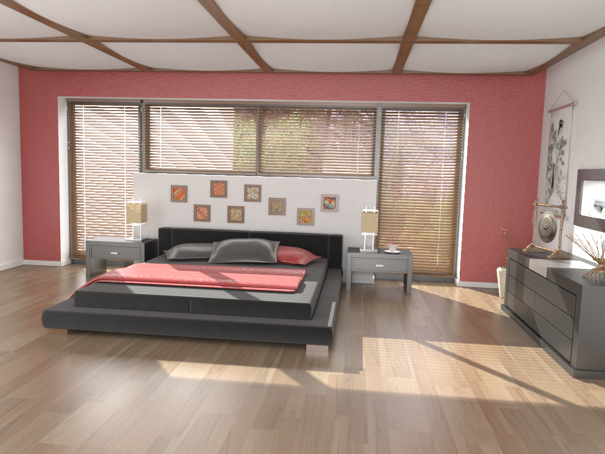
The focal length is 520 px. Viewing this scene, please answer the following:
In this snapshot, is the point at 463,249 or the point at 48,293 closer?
the point at 48,293

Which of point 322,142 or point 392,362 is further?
point 322,142

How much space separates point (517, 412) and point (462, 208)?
3.51 m

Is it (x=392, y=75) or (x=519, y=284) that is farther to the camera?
(x=392, y=75)

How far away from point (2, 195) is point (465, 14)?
549 cm

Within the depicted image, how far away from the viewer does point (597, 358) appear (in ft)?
11.1

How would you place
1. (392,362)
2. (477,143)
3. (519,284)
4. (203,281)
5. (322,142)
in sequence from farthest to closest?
(322,142)
(477,143)
(519,284)
(203,281)
(392,362)

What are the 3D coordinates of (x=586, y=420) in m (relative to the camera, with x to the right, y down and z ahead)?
(1.52, 1.03, 2.80)

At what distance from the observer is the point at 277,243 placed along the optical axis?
18.6ft

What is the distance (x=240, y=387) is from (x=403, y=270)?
2958mm

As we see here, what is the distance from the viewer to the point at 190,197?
246 inches

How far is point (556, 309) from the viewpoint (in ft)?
12.4

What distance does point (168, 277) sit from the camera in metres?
4.39

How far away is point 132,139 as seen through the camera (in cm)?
653

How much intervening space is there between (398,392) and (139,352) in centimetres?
179

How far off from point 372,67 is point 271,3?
2.17 metres

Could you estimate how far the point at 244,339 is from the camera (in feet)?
12.4

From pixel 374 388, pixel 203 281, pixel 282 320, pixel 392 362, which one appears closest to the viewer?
pixel 374 388

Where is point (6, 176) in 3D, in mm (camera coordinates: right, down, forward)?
(-3543, -604, 6265)

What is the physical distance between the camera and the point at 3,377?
3.14 m

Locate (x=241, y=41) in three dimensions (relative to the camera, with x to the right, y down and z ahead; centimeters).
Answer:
(-51, -158, 445)

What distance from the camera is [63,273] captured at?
615 centimetres

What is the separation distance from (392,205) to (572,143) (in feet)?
6.69
